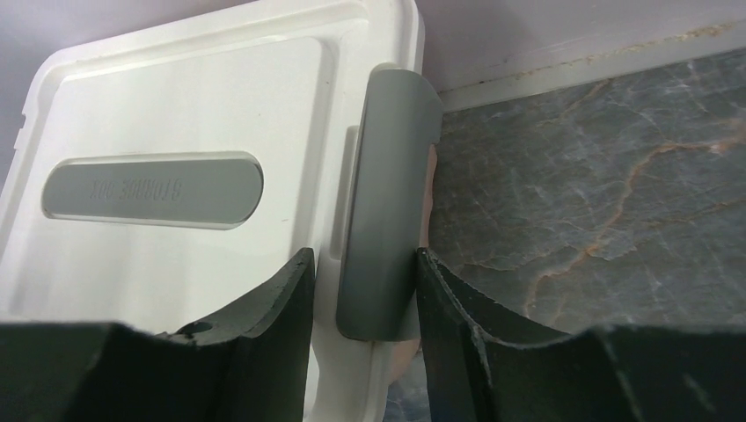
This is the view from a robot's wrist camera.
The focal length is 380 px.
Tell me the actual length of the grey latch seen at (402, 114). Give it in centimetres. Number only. 10.4
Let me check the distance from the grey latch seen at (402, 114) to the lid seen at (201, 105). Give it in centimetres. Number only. 11.5
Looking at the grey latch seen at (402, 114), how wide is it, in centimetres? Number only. 2.7
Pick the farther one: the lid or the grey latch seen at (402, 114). lid
